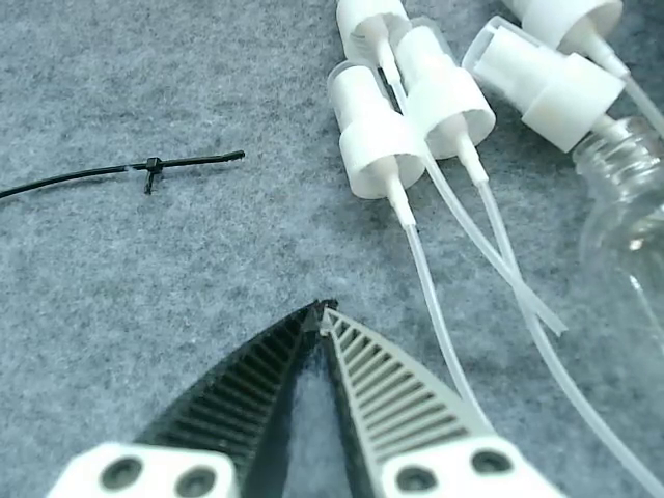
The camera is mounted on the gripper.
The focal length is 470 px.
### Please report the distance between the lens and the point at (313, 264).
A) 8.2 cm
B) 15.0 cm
B

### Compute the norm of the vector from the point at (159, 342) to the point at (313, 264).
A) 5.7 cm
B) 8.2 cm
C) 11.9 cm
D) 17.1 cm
A

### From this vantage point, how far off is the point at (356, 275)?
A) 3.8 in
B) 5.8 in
B

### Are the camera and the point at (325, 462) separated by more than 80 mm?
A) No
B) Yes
B

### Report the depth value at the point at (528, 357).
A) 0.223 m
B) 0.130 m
B

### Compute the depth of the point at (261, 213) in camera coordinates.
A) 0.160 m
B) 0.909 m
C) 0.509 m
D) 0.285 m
A

